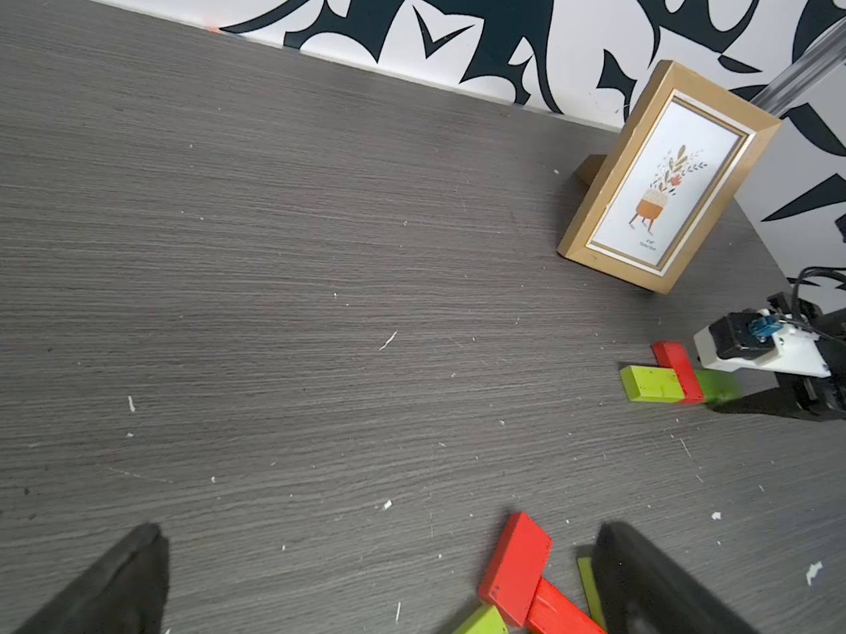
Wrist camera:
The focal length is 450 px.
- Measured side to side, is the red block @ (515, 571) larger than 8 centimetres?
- No.
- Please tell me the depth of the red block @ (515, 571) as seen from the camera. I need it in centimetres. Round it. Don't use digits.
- Thirty centimetres.
